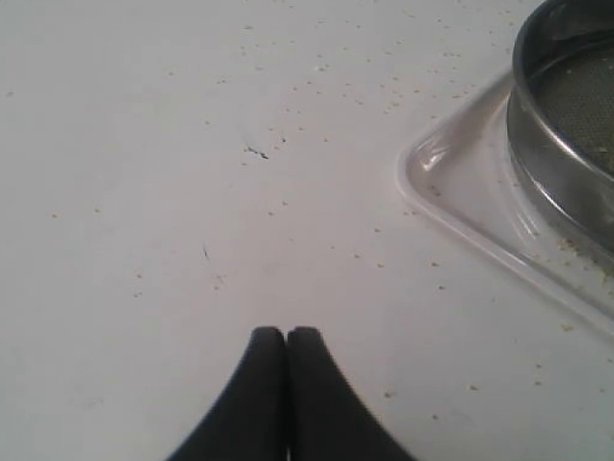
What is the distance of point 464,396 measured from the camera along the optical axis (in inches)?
9.09

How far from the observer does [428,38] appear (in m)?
0.383

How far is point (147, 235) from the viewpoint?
0.277 metres

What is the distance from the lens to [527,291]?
0.860 feet

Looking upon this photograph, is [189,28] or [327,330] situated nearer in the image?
[327,330]

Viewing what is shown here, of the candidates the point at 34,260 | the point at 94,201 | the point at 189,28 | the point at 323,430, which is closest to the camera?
the point at 323,430

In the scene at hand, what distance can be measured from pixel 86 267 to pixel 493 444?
0.180 metres

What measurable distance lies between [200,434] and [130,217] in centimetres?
21.9

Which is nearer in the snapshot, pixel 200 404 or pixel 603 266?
pixel 200 404

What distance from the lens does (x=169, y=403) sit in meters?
0.225

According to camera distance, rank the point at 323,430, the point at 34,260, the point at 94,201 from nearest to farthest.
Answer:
the point at 323,430, the point at 34,260, the point at 94,201

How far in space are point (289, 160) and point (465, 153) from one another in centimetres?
9.1

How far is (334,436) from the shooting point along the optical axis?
0.079 m

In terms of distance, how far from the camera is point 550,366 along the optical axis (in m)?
0.240

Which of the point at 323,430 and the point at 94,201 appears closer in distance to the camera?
the point at 323,430

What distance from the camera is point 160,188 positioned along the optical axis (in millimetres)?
298

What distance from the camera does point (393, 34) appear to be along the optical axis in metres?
0.386

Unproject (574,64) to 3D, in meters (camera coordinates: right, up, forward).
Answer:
(0.150, 0.093, 0.344)

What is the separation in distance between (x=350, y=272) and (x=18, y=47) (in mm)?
272

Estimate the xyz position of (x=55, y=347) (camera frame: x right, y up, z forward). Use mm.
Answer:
(-102, -47, 239)

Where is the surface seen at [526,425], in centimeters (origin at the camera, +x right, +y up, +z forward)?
(7.9, -7.0, 22.4)

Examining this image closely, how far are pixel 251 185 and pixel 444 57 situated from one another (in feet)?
0.512

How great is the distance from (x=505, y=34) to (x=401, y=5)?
7.2 cm
